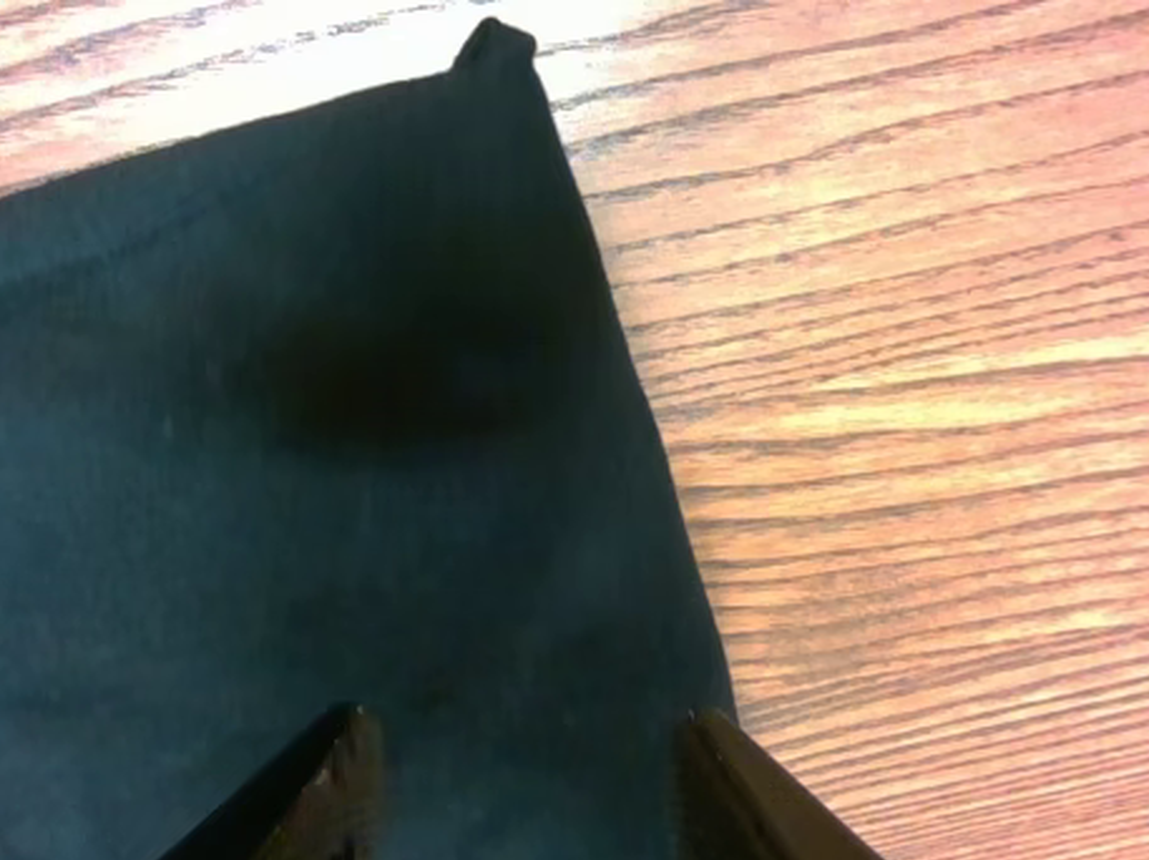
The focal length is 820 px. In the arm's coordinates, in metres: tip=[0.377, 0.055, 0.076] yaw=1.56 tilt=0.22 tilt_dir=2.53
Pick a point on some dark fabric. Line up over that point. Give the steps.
Dark fabric: at (194, 466)
Going straight down, the gripper lands at: (474, 516)
Offset right in the picture ~ -0.058 m
Offset up in the picture ~ 0.012 m
Picture right, in the arm's axes = (cos(yaw), sin(yaw)) = (cos(1.56), sin(1.56)) = (0.011, 1.000)
Picture up, in the arm's axes = (-sin(yaw), cos(yaw)) = (-1.000, 0.011)
Move = offset right * picture right + offset up * picture up = -0.058 * (0.011, 1.000) + 0.012 * (-1.000, 0.011) = (-0.013, -0.058) m
Target = tip + move = (0.377, 0.055) + (-0.013, -0.058) = (0.364, -0.003) m
Distance to move = sqrt((-0.013)**2 + (-0.058)**2) = 0.059 m
Lined up already (within 0.02 m)? 0.059 >= 0.02, so no
